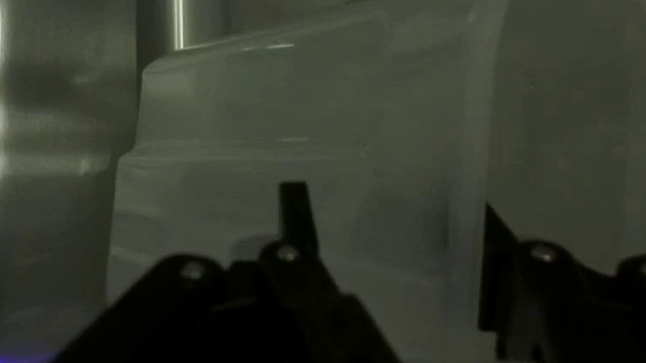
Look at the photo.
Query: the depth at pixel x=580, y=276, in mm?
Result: 127 mm
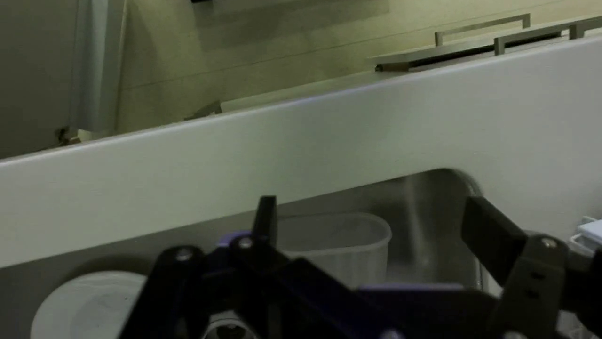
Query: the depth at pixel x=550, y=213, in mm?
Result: 395 mm
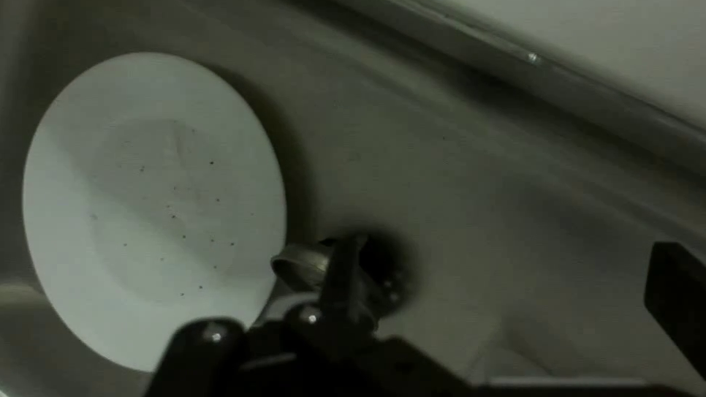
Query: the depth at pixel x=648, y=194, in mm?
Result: 283 mm
